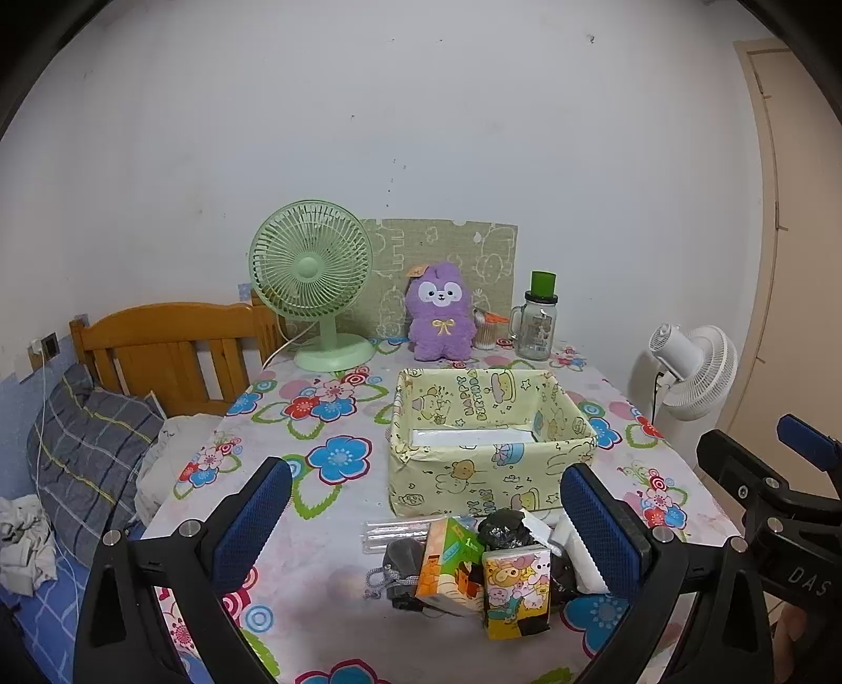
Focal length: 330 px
**Which of these two is further from the camera: the green desk fan at column 313, row 284, the purple plush toy at column 441, row 316?**
The purple plush toy.

**Could you tell me the width of the purple plush toy at column 441, row 316?**
13.9 cm.

**Could you figure out which of the grey drawstring pouch at column 403, row 571 and the pale yellow cartoon-print box at column 490, row 463 is farther away?**
The pale yellow cartoon-print box.

**ok so the cartoon tissue pack at column 519, row 590 and the wooden bed headboard at column 169, row 348, which one is further away from the camera in this shot**
The wooden bed headboard.

**camera to the orange-green tissue pack at column 448, row 569 distance pls**
20.0 cm.

